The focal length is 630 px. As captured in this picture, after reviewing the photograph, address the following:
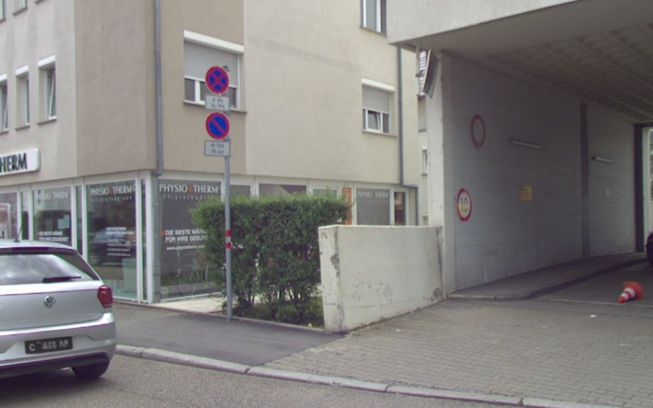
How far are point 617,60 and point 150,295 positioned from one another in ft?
32.0

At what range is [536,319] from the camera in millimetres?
8822

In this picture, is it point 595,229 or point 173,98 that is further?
point 595,229

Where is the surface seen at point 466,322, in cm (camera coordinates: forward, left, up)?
(885, -191, -159)

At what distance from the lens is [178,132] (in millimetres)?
12207

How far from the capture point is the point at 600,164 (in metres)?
16.9

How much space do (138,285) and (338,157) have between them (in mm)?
11043

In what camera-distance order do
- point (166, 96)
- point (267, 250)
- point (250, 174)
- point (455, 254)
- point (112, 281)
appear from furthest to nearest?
point (250, 174), point (166, 96), point (455, 254), point (267, 250), point (112, 281)

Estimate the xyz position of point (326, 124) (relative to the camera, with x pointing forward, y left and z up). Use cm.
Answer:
(1591, 2, 192)

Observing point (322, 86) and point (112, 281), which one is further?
point (322, 86)

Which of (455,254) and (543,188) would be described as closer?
(455,254)

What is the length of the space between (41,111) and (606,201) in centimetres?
1448

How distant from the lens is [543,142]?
13.8 meters

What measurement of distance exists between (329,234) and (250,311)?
2.34 m

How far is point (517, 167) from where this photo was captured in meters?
12.7

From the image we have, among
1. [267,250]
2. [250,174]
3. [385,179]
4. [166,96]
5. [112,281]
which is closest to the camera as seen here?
[112,281]

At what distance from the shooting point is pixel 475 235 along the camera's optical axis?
11.2 metres

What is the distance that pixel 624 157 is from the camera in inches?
736

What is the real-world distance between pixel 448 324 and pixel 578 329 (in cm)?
161

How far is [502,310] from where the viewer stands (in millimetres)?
9621

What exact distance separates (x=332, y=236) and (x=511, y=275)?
5.38 metres

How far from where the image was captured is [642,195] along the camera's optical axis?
64.3 feet

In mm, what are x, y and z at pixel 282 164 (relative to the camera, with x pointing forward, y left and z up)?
(14540, 1038, 869)
